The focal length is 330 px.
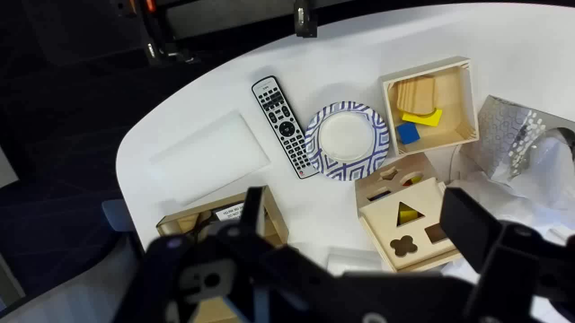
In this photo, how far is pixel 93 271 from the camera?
0.96 metres

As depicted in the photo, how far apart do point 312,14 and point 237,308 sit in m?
0.46

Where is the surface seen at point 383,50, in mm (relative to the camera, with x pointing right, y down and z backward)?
(159, -191, -561)

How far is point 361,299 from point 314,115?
21.87 inches

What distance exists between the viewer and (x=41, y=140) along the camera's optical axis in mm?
1651

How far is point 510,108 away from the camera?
48.4cm

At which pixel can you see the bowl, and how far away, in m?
(346, 139), 0.627 m

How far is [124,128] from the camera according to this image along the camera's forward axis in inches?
61.06

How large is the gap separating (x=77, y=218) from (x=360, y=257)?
1.71 m

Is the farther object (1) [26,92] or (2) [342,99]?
(1) [26,92]

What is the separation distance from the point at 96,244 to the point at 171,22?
5.820 ft

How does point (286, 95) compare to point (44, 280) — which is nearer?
point (286, 95)

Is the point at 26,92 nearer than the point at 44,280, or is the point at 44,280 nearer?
the point at 26,92

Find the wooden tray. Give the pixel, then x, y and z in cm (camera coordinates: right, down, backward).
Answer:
(431,105), at (23.4, -9.5, -54.6)

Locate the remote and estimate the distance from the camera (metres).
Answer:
[285, 127], 0.615 metres

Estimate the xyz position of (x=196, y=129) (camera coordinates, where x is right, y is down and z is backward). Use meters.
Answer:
(-0.186, -0.066, -0.661)

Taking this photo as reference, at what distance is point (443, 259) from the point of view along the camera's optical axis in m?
0.53

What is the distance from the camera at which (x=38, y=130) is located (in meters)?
1.63

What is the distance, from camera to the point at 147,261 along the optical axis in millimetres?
98

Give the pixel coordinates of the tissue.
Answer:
[546,175]

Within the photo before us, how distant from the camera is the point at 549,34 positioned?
1.704 ft
